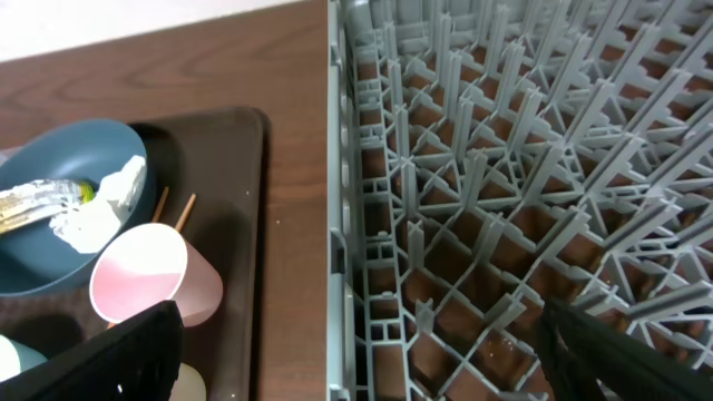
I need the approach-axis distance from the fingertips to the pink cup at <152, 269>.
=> Roughly 164 mm ahead of the tips.
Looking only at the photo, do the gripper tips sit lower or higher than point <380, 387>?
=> In the photo, the gripper tips appear higher than point <380, 387>.
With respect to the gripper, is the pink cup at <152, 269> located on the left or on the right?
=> The answer is left.
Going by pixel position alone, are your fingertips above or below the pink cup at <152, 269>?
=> In the camera image, the fingertips are below the pink cup at <152, 269>.
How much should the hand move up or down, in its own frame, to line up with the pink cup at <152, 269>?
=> It's 98 mm down.
